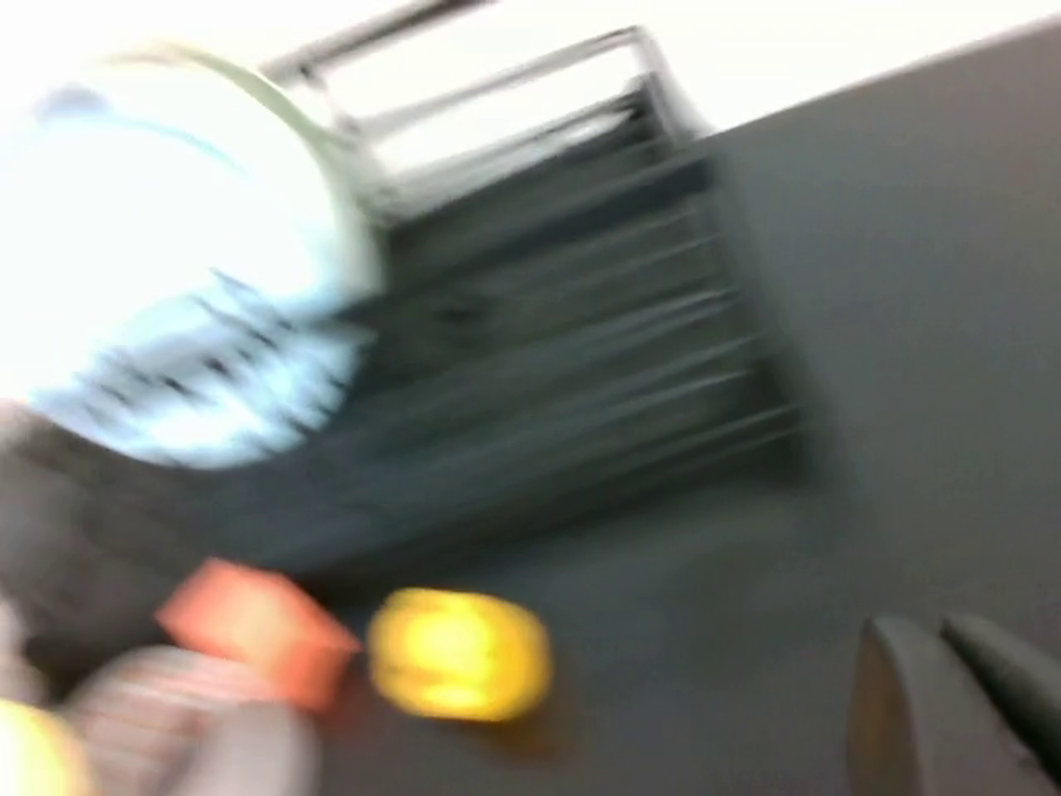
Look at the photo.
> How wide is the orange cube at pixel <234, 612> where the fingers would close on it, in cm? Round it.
4 centimetres.
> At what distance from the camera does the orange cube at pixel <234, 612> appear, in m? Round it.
0.44 metres.
